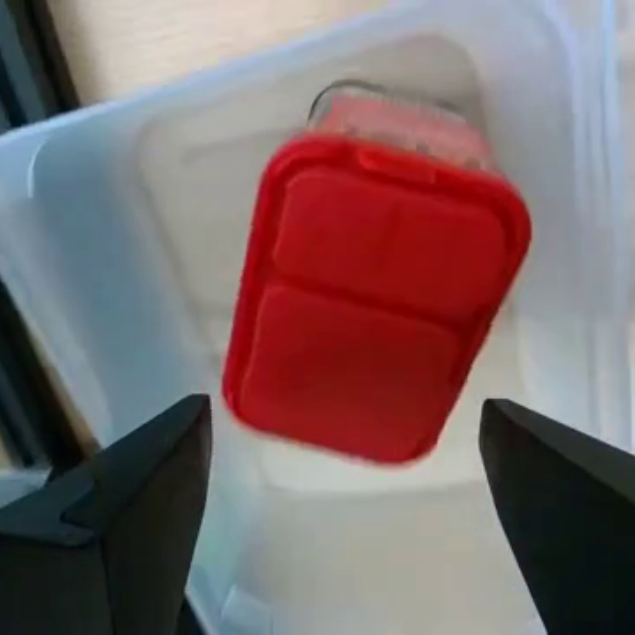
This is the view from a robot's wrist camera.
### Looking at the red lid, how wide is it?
46 millimeters

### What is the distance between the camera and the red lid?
104 millimeters

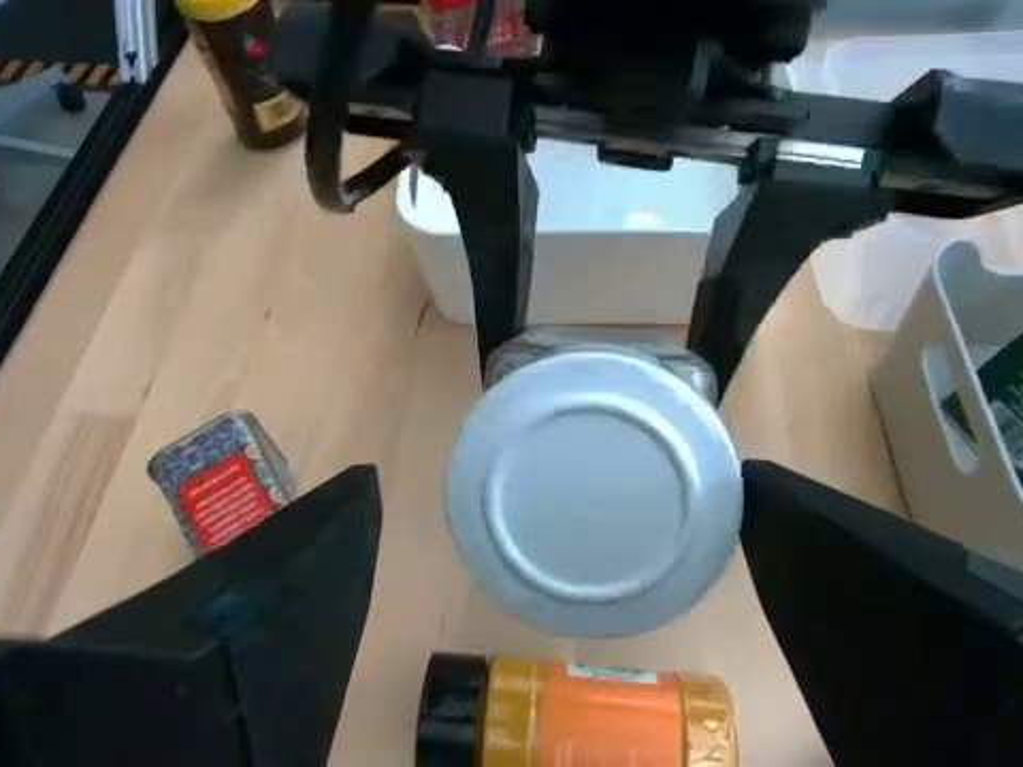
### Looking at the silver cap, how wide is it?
43 millimeters

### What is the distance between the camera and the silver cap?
100 millimeters

